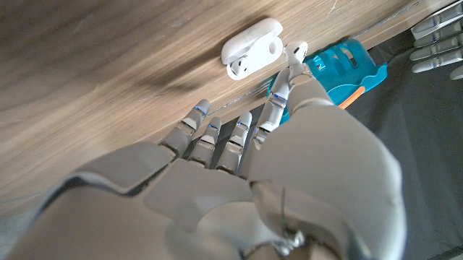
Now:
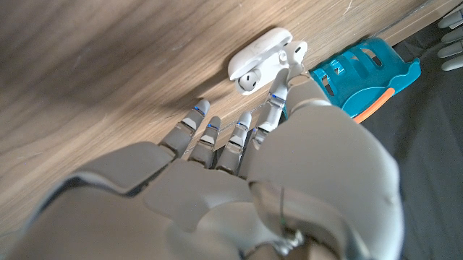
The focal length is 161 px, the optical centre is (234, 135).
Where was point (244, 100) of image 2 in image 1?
[232, 85]
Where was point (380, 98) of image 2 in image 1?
[353, 95]
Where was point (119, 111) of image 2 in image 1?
[111, 83]
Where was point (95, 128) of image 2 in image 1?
[84, 99]
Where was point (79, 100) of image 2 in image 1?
[73, 66]
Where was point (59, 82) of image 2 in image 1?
[57, 45]
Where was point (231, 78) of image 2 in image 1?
[224, 62]
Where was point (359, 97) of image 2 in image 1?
[335, 92]
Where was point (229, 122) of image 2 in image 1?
[216, 108]
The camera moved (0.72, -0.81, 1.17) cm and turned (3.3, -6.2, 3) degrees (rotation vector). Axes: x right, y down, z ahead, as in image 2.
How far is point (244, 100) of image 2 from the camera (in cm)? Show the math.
In image 1: (232, 85)
Lens distortion: small
With the camera's turn undone = (232, 85) rotated by (-3.3, 6.2, -3) degrees = (247, 95)
Parallax in y = 95 - 100 = -5 px, too small to triangulate
Depth by eye ≈ 26.5 cm
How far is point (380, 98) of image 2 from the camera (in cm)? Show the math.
In image 1: (353, 95)
Lens distortion: small
With the camera's turn undone = (353, 95) rotated by (-3.3, 6.2, -3) degrees = (378, 94)
Parallax in y = 94 - 98 = -4 px, too small to triangulate
Depth by eye ≈ 24.8 cm
